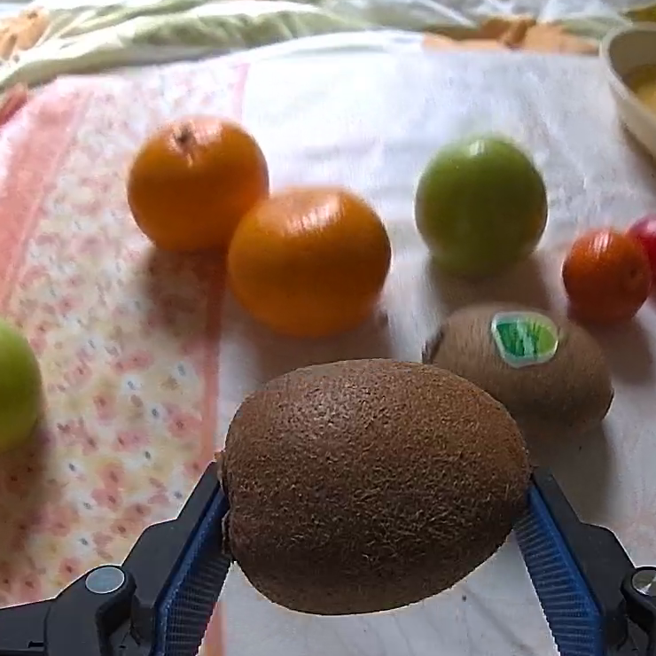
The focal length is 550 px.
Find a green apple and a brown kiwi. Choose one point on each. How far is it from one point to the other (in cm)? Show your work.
Green apple: at (479, 207), depth ≈ 19.3 cm
Brown kiwi: at (375, 480), depth ≈ 8.7 cm
Gap across the image ≈ 7.9 cm
Depth gap = 19.3 − 8.7 = 10.6 cm
Total distance = √(gap across the image² + depth gap²) = √(7.9² + 10.6²) = 13.2 cm
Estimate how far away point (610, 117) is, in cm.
29.4
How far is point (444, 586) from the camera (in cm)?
9.5
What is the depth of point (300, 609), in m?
0.094
